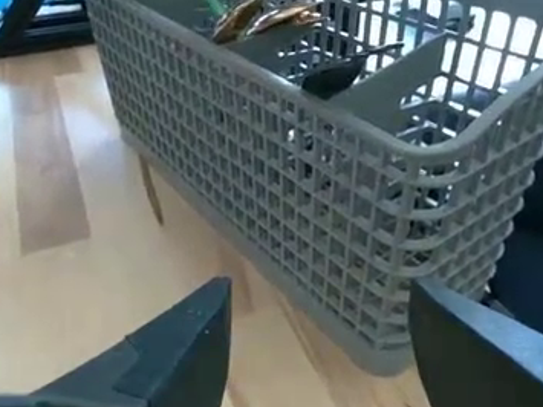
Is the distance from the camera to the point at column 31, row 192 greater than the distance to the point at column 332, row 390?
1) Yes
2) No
1
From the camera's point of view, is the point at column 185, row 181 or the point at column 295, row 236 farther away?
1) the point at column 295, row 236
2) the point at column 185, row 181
2
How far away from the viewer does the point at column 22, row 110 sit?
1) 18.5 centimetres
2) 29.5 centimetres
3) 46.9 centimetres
3
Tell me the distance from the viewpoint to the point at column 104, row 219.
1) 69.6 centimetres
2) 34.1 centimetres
2
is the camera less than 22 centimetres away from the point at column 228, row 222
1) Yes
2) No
2
